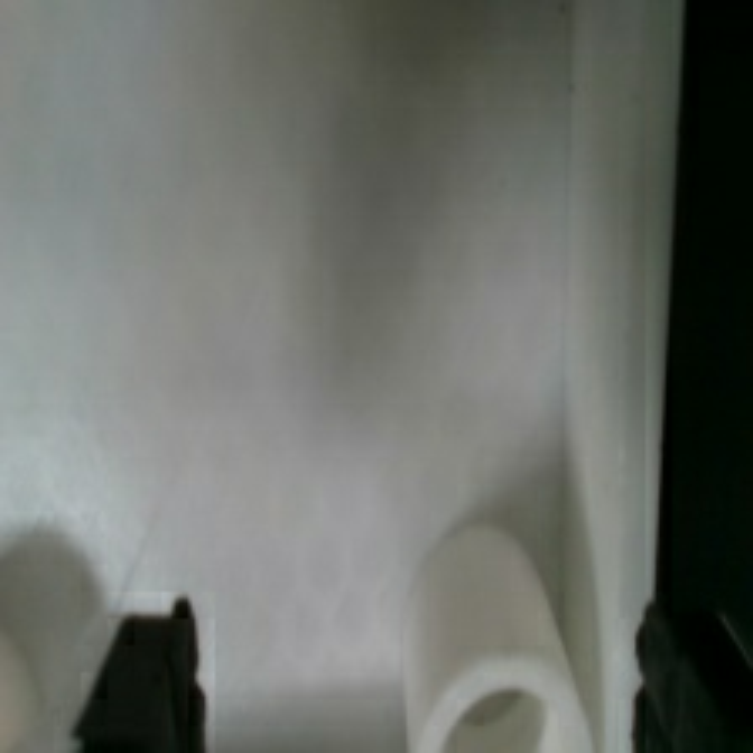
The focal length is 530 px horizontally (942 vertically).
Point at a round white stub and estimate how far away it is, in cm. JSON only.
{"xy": [499, 657], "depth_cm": 9.3}
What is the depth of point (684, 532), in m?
0.12
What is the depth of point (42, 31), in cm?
9.6
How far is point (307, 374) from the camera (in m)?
0.11
